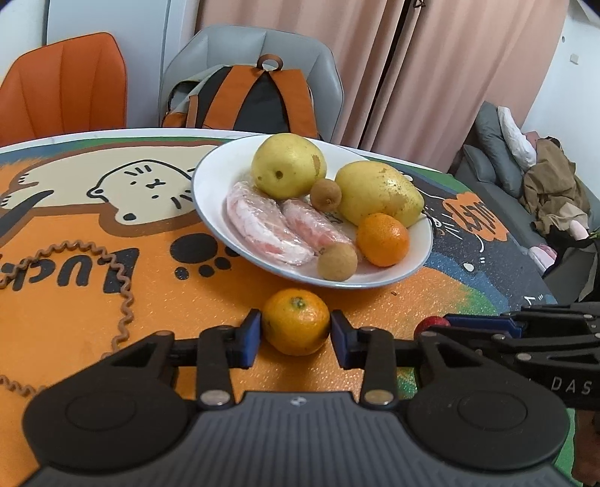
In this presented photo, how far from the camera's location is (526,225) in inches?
50.40

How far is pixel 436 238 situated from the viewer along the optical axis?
11.62 inches

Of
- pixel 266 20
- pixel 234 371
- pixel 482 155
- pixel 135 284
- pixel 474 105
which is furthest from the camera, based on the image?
pixel 482 155

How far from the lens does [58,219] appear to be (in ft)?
0.612

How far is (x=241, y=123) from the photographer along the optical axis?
0.544 metres

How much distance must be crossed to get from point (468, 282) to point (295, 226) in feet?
0.634

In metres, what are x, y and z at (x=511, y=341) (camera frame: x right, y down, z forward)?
(0.106, 0.046, 0.102)

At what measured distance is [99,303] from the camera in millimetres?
150

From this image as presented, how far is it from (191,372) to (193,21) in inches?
52.63

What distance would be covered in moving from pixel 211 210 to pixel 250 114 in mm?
454

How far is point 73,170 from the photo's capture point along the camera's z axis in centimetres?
23.9

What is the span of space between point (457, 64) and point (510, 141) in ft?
2.289

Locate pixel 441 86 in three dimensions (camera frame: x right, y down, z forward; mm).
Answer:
(886, -997, 1326)

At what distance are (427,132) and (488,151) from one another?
537 mm

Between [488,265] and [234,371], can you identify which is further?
[488,265]

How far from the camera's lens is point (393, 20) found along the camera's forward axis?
0.997 m

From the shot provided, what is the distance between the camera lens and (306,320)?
0.467 ft

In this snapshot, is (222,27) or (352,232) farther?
(222,27)

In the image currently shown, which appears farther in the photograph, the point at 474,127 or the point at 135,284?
the point at 474,127

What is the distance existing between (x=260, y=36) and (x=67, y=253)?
29.84 inches

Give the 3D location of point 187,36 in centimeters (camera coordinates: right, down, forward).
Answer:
(-42.7, -82.9, 78.5)

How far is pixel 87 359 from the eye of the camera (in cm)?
12.2

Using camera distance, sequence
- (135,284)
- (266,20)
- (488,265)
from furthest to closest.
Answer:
(266,20) > (488,265) > (135,284)
